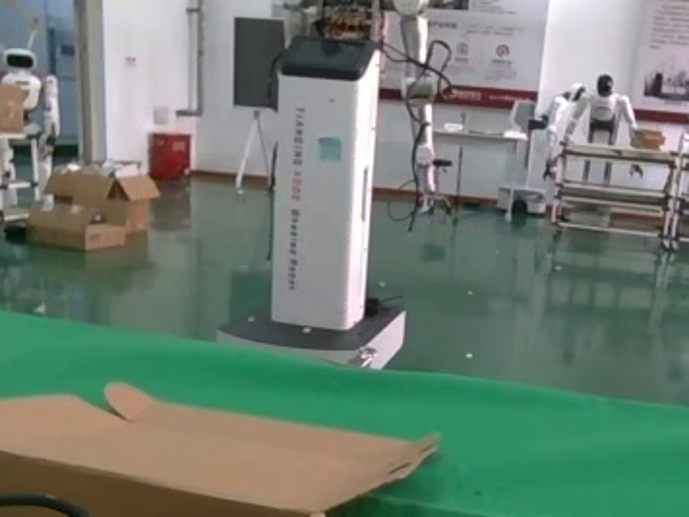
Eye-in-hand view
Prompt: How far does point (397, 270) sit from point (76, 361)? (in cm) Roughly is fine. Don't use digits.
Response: three hundred ninety-one centimetres

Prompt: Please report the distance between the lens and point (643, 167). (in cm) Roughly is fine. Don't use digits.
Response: five hundred eighty-two centimetres

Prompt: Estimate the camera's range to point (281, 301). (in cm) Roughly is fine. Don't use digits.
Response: two hundred seventy-two centimetres

